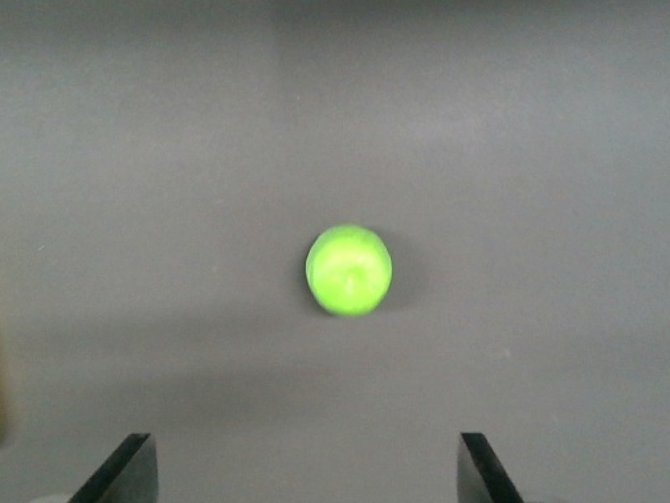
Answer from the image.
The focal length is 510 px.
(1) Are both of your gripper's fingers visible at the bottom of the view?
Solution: Yes, one shows at the bottom left and the other at the bottom right.
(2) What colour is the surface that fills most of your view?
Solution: Dull grey
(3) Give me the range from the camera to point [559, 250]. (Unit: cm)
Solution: 48.2 cm from the camera.
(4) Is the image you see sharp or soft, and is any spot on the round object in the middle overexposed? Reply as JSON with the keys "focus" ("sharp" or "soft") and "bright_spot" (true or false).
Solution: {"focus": "soft", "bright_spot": true}
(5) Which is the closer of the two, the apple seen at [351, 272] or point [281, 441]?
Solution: The nearer one is the apple seen at [351, 272].
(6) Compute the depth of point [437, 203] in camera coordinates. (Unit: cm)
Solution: I'd say 47.6 cm.
